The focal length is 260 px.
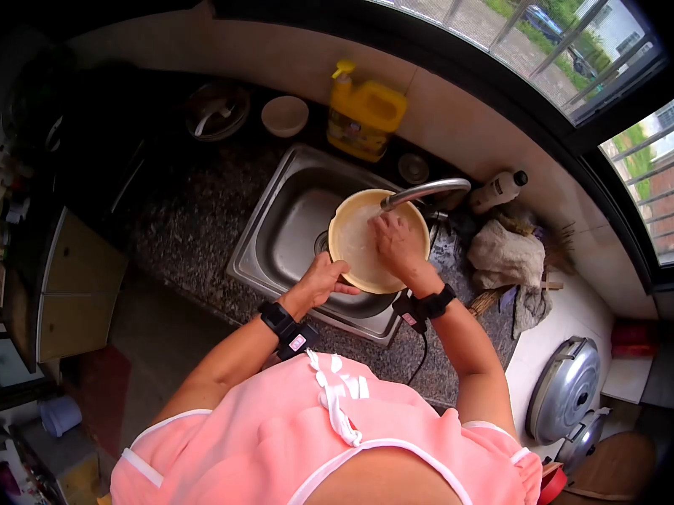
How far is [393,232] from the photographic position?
413 millimetres

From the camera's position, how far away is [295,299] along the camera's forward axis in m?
0.387

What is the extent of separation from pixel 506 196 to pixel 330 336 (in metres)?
0.494

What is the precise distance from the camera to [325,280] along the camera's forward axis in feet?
1.320

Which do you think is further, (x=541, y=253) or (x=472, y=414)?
(x=541, y=253)

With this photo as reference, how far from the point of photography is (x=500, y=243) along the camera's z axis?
50.6cm

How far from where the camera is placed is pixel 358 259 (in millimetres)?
471

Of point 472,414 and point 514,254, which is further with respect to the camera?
point 514,254

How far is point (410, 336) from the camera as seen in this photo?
561mm

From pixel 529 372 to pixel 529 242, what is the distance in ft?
1.345

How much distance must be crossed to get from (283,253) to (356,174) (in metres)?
0.291

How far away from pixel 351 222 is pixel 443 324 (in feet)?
0.791

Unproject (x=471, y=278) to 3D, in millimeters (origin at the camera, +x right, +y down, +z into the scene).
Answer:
(339, 65, 588)

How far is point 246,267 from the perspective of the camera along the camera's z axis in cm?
55.7

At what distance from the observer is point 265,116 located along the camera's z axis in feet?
1.755

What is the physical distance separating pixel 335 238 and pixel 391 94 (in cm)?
28.5

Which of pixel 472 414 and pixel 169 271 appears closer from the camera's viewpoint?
pixel 472 414

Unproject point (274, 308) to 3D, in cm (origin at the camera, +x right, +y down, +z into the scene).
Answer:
(-9.2, 8.3, 36.8)

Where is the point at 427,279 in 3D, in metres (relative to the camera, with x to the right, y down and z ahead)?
(0.133, 0.040, 0.366)

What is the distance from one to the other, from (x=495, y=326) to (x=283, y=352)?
0.560 meters

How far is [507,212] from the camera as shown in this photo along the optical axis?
533mm
